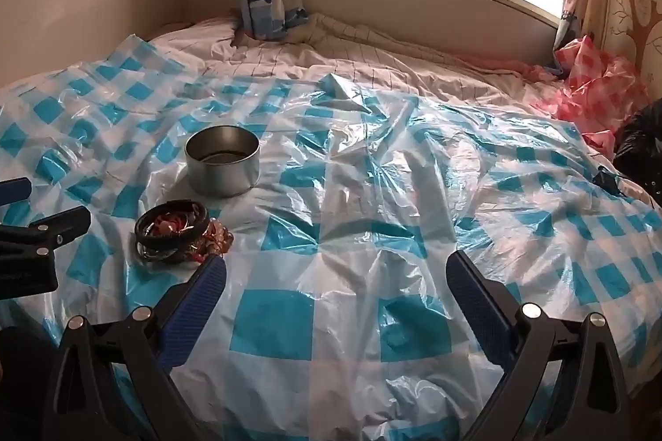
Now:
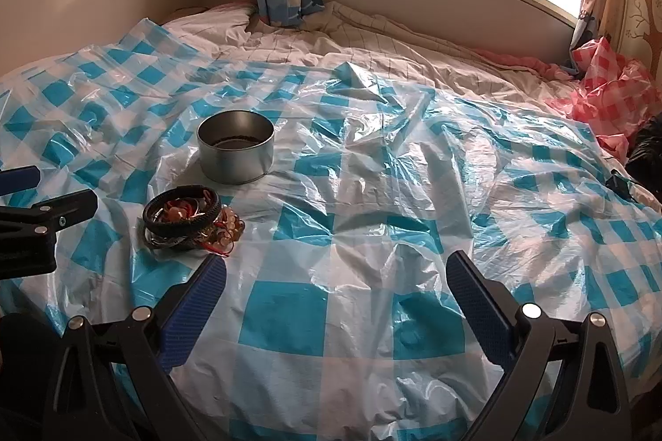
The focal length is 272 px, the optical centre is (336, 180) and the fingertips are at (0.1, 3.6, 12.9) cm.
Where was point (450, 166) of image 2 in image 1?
[432, 172]
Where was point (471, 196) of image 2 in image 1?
[454, 201]
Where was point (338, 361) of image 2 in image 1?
[325, 365]
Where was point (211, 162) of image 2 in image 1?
[199, 177]
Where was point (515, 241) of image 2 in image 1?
[499, 243]
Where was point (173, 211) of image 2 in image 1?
[164, 224]
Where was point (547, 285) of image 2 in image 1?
[533, 283]
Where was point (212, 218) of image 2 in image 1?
[201, 231]
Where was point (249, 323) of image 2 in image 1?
[239, 331]
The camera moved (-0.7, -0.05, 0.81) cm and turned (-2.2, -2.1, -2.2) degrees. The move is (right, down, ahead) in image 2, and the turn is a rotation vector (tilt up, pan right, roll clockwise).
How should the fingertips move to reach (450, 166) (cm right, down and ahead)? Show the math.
In image 1: (432, 172)
Lens distortion: small
Corrected for the turn = (432, 172) rotated by (2.2, 2.1, 2.2) degrees = (444, 165)
Parallax in x = 444 - 450 = -6 px, too small to triangulate
Estimated depth: about 32.0 cm
Right of the camera: about 14.3 cm
Down from the camera: about -1.9 cm
From the fingertips = (right, down, depth) - fingertips = (14.3, -1.9, 32.0) - (0.1, 3.6, 12.9) = (14.2, -5.5, 19.1) cm
Between the fingers? no
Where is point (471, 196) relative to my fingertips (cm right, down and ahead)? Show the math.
In image 1: (454, 201)
Lens distortion: small
Corrected for the turn = (454, 201) rotated by (2.2, 2.1, 2.2) degrees = (465, 196)
Parallax in x = 465 - 471 = -6 px, too small to triangulate
Estimated depth: about 30.4 cm
Right of the camera: about 16.6 cm
Down from the camera: about 2.0 cm
From the fingertips = (right, down, depth) - fingertips = (16.6, 2.0, 30.4) - (0.1, 3.6, 12.9) = (16.5, -1.6, 17.5) cm
Between the fingers? no
